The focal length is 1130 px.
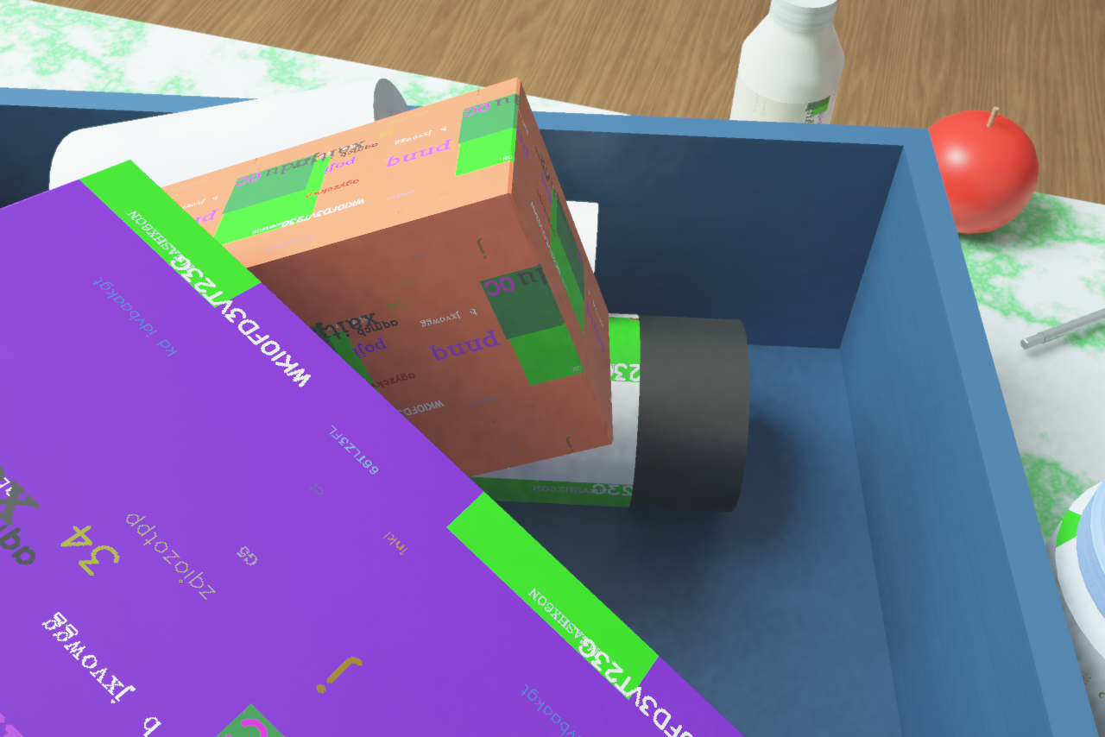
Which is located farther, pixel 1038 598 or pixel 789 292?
pixel 789 292

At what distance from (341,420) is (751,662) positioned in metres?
0.228

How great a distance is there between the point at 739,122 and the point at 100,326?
27.9cm

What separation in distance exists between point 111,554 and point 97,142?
0.746ft

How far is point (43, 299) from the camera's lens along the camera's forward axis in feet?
0.762

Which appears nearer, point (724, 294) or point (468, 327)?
point (468, 327)

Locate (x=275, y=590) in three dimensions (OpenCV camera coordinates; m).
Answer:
(-0.053, 0.043, 0.216)

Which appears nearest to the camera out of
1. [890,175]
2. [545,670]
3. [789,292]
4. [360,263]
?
[545,670]

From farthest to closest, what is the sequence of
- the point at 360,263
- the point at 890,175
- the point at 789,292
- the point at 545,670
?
the point at 789,292 → the point at 890,175 → the point at 360,263 → the point at 545,670

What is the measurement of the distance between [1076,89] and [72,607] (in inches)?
72.66

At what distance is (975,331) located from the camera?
0.369m

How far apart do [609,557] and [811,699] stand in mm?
92

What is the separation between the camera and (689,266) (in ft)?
1.595

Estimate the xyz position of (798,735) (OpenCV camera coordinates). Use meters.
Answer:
(0.087, 0.130, 0.399)

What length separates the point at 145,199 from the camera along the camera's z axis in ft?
0.859

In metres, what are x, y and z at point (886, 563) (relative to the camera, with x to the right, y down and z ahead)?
(0.127, 0.074, 0.429)

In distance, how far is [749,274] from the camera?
488 mm

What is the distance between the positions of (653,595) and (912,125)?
55.32 inches

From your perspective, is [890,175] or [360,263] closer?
[360,263]

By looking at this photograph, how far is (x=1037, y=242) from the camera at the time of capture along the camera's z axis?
577 mm

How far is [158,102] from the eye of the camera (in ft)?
1.448

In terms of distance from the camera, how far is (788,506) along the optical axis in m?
0.463

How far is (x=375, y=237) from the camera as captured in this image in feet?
0.940
